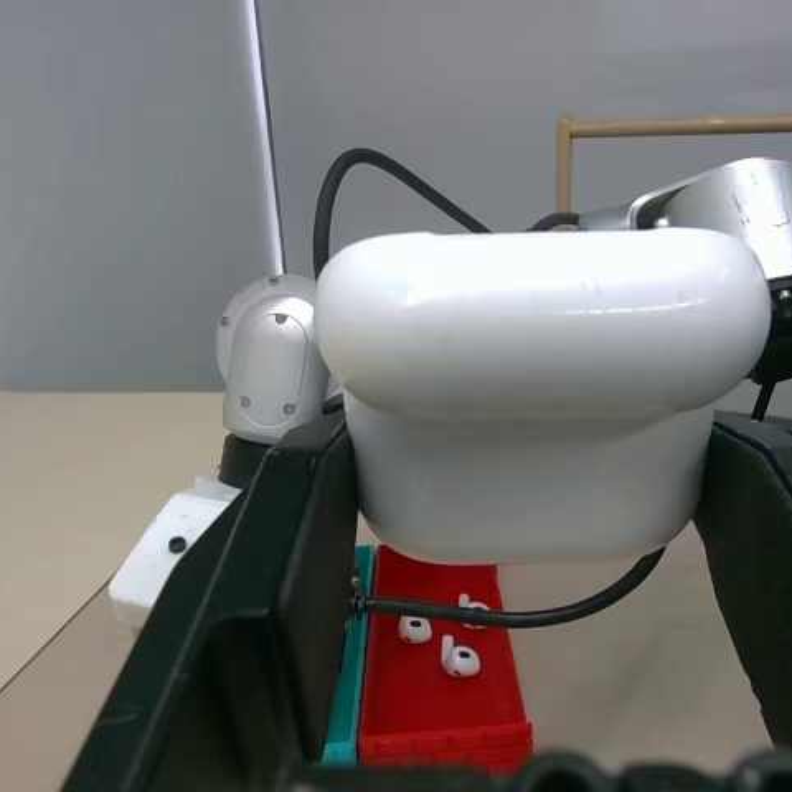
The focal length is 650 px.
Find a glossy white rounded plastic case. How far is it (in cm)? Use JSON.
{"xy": [532, 378], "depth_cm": 7.3}
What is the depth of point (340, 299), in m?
0.07
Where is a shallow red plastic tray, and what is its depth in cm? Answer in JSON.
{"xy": [424, 716], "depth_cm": 27.9}
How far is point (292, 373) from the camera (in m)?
0.29
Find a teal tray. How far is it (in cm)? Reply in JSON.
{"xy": [340, 743], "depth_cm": 26.0}
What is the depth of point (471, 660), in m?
0.30
